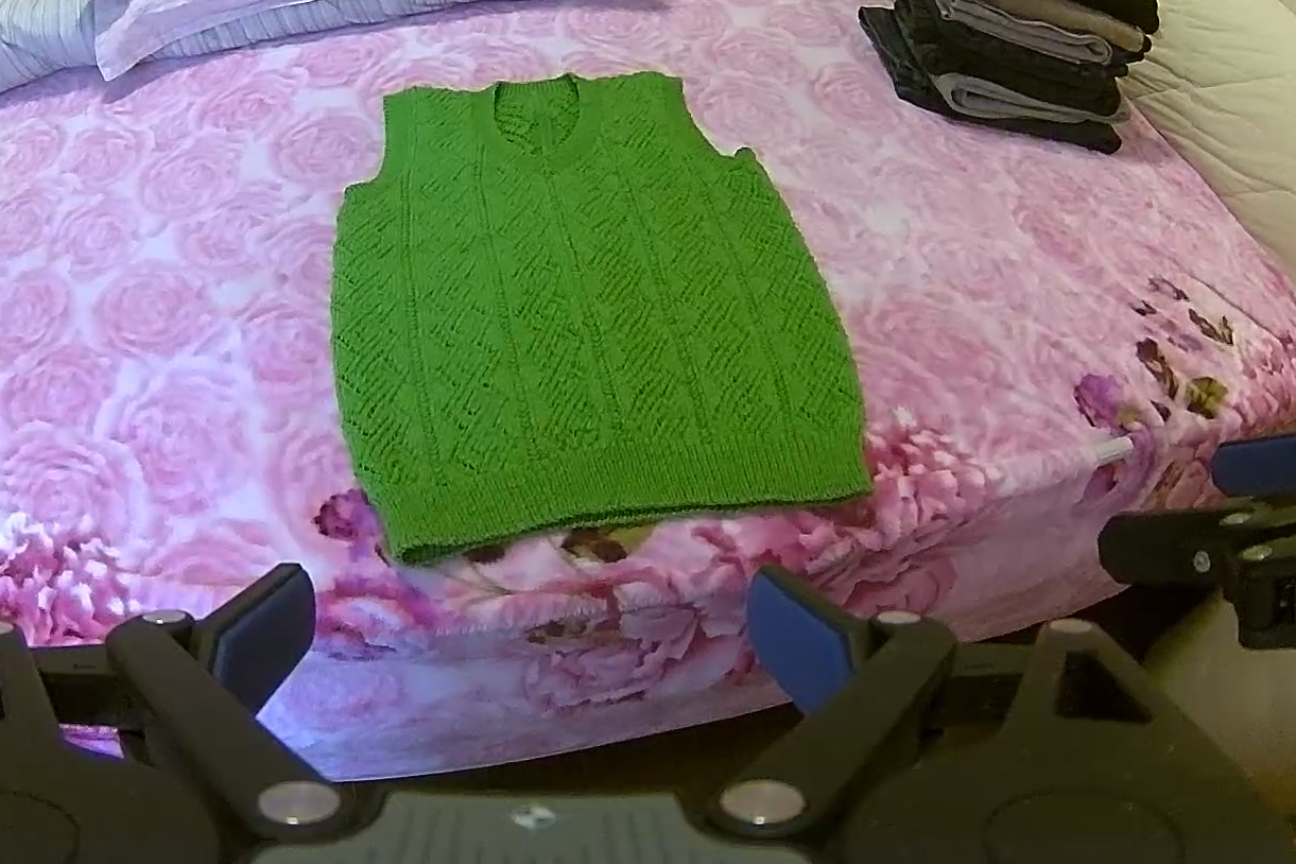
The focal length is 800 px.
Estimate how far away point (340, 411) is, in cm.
57.2
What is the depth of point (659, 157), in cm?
76.2
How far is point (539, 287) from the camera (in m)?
0.649
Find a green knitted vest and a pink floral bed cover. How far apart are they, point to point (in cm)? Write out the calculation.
Green knitted vest: pixel (587, 316), depth ≈ 62.7 cm
Pink floral bed cover: pixel (152, 306), depth ≈ 67.3 cm
Offset across the image ≈ 39.6 cm
Depth offset = 67.3 − 62.7 = 4.6 cm
Distance = √(offset across the image² + depth offset²) = √(39.6² + 4.6²) = 39.9 cm
